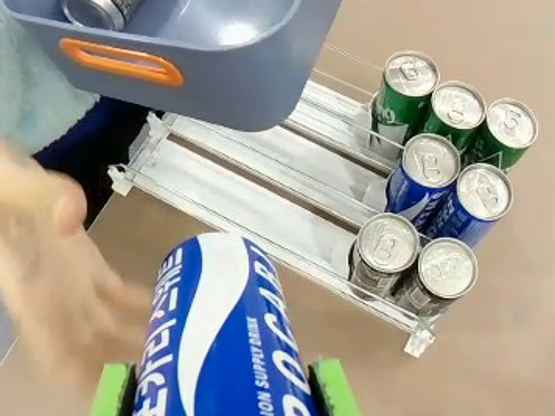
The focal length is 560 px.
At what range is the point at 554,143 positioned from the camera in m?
0.633

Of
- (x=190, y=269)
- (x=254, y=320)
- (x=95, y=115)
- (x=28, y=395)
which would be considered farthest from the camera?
(x=95, y=115)

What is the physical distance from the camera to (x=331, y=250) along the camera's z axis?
0.583 metres

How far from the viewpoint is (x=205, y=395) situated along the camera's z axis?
0.114m

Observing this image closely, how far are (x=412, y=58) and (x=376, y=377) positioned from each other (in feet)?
1.030

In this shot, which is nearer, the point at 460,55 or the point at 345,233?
the point at 345,233

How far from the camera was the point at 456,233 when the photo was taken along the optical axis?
0.498m

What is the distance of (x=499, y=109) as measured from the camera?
1.593ft

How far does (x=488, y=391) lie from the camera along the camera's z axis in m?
0.530

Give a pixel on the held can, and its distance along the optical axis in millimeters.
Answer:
(221, 368), 124 millimeters

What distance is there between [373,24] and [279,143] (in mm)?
220

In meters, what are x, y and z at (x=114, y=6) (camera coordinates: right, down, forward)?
(-0.122, -0.154, 0.394)

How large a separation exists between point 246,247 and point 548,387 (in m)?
0.484

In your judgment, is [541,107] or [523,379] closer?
[523,379]

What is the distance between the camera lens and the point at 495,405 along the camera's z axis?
0.524 meters

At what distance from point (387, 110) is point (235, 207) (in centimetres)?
19.2

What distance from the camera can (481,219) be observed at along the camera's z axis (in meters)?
0.449

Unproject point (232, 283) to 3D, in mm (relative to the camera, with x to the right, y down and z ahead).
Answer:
(-13, 23, 167)
